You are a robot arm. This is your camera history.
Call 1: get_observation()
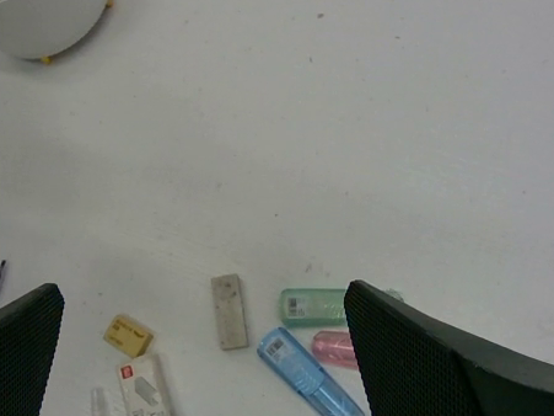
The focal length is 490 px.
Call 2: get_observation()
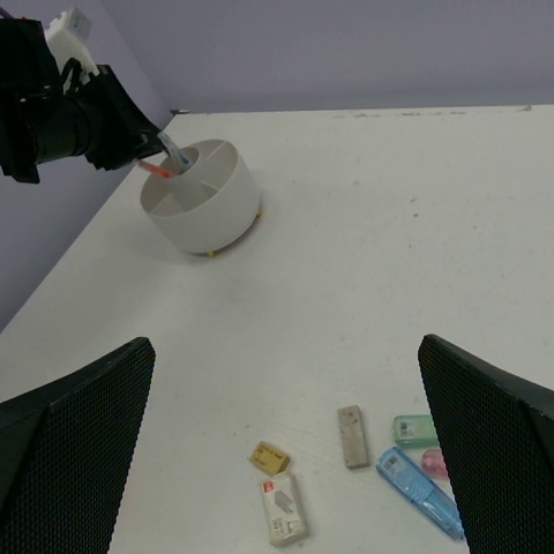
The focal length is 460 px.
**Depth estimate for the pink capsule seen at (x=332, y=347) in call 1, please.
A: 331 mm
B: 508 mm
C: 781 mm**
A

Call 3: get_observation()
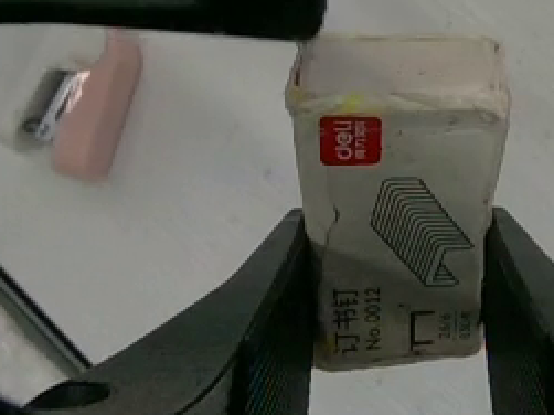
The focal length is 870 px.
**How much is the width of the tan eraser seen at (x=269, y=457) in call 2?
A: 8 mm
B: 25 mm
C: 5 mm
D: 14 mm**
B

